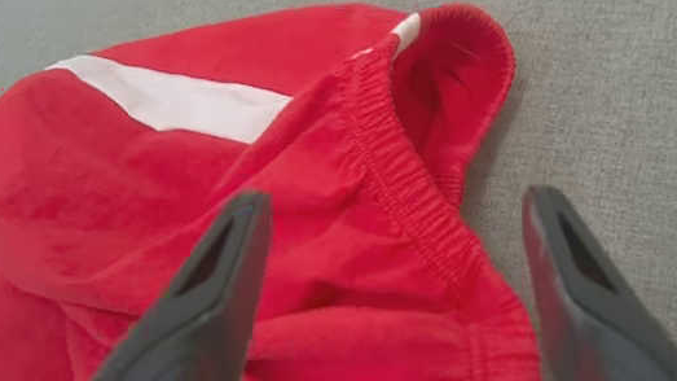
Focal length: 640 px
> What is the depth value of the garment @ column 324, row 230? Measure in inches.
About 8.4 in from the camera.
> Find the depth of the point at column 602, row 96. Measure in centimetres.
The point at column 602, row 96 sits about 22.0 cm away.
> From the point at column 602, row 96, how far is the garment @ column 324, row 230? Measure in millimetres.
About 110 mm.
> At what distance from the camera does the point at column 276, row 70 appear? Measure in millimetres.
Somewhere near 289 mm.
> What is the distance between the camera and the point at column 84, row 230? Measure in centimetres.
Maybe 26.9 cm.
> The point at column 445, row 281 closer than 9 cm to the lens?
no
